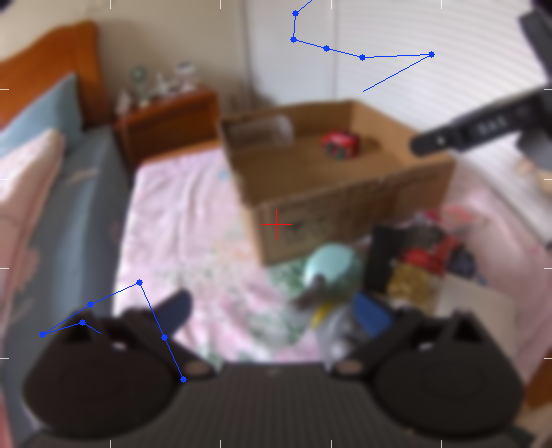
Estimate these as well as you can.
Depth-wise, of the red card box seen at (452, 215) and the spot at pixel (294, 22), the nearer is the red card box seen at (452, 215).
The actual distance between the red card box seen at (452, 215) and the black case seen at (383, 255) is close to 12.5 centimetres.
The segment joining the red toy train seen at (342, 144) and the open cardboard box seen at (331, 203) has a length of 16.6 centimetres.
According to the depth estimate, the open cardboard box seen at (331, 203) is 21.6 centimetres from the camera.
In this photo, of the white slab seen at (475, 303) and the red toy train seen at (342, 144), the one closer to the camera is the white slab.
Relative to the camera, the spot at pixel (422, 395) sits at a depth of 4.3 centimetres.
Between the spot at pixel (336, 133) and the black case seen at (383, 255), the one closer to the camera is the black case seen at (383, 255).
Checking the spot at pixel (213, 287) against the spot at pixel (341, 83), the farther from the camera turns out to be the spot at pixel (341, 83).
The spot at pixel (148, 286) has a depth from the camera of 24.2 centimetres.
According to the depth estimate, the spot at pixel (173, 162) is 41.8 centimetres from the camera.
